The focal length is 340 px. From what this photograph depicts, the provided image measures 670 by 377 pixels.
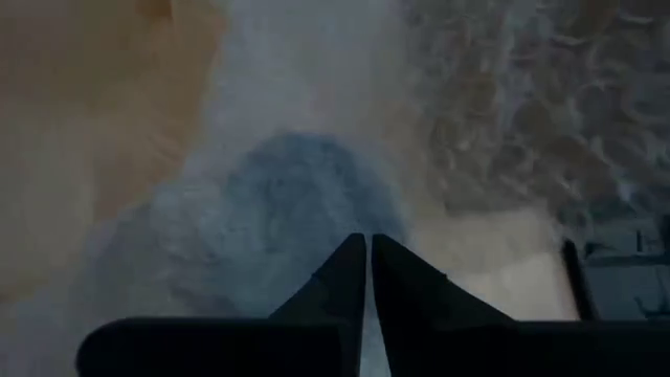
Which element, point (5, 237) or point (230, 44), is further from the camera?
point (230, 44)

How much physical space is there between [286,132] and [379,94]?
124 mm

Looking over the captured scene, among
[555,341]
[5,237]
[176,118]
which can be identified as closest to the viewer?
[555,341]

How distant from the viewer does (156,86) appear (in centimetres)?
20.6

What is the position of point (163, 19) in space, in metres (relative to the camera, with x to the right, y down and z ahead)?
(-0.113, -0.111, 0.220)

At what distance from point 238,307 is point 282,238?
0.052 m

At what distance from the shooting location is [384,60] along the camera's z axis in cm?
35.5

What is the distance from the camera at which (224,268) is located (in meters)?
0.203

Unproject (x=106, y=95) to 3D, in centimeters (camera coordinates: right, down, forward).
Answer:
(-12.8, -5.2, 18.7)

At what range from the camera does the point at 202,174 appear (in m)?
0.210

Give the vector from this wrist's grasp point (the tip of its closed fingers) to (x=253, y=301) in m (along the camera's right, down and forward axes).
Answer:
(-0.061, 0.050, 0.099)

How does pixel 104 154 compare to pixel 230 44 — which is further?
pixel 230 44

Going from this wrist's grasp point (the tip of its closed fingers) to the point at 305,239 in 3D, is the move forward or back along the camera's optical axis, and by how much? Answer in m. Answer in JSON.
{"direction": "forward", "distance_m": 0.133}

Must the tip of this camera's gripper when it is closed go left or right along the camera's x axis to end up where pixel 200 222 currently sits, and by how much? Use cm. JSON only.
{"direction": "left", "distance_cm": 9.1}

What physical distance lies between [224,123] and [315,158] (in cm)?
7.4

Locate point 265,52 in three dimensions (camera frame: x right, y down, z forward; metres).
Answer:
(-0.056, -0.107, 0.266)

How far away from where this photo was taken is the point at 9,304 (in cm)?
14.4

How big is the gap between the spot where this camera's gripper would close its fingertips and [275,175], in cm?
14.6

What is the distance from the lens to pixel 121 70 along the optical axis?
7.71 inches

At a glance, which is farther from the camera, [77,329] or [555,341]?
[77,329]

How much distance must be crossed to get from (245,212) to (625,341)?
0.206 metres

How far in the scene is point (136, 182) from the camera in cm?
18.6

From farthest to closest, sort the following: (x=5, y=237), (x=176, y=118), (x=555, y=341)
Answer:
(x=176, y=118)
(x=5, y=237)
(x=555, y=341)

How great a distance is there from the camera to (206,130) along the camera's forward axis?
219 millimetres

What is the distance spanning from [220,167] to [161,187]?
0.125 feet

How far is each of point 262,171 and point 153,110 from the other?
0.076 m

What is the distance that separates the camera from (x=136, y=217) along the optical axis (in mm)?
181
